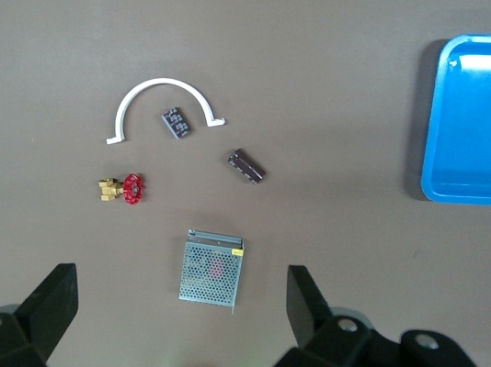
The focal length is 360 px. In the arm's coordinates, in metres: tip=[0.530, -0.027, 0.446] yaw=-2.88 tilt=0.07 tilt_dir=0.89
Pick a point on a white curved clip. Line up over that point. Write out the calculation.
White curved clip: pixel (211, 119)
Spot straight below the gripper: (214, 152)
Offset right in the image ~ -0.003 m
Offset up in the image ~ 0.057 m
Image right, in the arm's axes = (cos(yaw), sin(yaw)) = (cos(-2.88), sin(-2.88)) = (-0.966, -0.259)
Image up, in the arm's axes = (-sin(yaw), cos(yaw)) = (0.259, -0.966)
Move = offset right * image right + offset up * image up = -0.003 * (-0.966, -0.259) + 0.057 * (0.259, -0.966) = (0.018, -0.054) m
Target = tip + move = (0.530, -0.027) + (0.018, -0.054) = (0.548, -0.081) m
Distance to move = sqrt(0.018**2 + (-0.054)**2) = 0.057 m
Lined up to begin with (within 0.02 m)? 0.057 >= 0.02, so no
